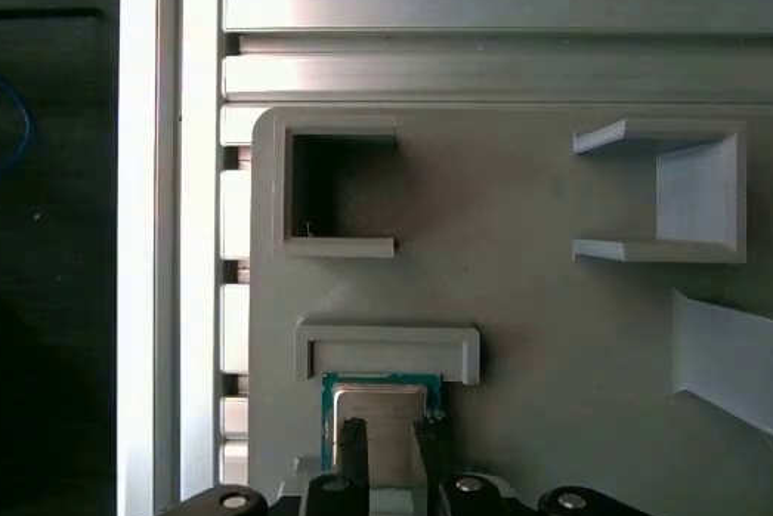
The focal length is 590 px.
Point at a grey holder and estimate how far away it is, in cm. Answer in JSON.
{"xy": [699, 153], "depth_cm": 16.7}
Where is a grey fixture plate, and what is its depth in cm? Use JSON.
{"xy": [485, 195], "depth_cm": 19.6}
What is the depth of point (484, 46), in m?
0.205
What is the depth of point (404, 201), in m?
0.197
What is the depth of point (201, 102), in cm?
20.8
